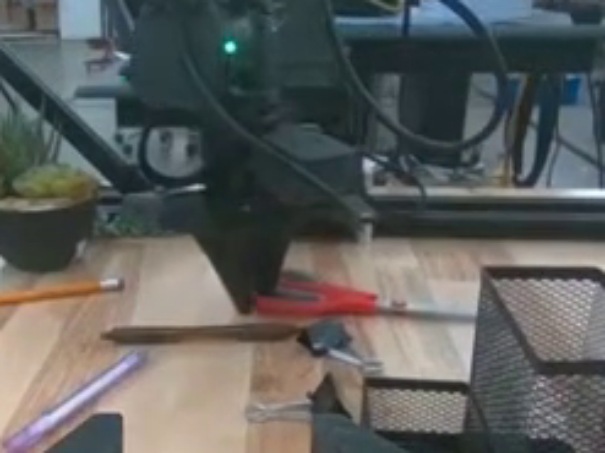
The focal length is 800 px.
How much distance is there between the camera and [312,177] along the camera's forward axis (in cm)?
51.4

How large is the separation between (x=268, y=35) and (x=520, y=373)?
26.9 centimetres

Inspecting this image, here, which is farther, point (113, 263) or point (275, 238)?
point (113, 263)

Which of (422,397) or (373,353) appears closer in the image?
(422,397)

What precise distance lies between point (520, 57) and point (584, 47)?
0.270 ft

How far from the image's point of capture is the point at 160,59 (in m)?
0.470

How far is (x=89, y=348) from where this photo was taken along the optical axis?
514 millimetres

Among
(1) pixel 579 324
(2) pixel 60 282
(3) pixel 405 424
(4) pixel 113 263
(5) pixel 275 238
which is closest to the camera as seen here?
(1) pixel 579 324

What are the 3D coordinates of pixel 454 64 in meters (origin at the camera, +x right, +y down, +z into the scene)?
(0.207, -0.227, 1.228)

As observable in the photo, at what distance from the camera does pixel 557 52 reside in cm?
122.5

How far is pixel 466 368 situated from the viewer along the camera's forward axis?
20.45 inches

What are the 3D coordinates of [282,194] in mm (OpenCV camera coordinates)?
(-15, -20, 525)

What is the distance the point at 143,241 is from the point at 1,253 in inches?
5.41

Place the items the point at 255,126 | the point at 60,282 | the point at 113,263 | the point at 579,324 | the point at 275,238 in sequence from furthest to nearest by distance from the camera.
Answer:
the point at 113,263, the point at 60,282, the point at 275,238, the point at 255,126, the point at 579,324

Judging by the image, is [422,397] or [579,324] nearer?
[579,324]

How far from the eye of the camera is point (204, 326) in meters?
0.550

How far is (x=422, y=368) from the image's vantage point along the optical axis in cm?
51.7

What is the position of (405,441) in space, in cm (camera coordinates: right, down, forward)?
(5.3, 11.4, 42.9)

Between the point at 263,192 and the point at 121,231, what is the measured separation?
10.13 inches

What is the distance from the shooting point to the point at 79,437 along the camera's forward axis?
91 millimetres

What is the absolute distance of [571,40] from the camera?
1.217 metres

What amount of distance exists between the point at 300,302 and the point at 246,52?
0.192 m

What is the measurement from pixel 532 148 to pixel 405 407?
129.1cm
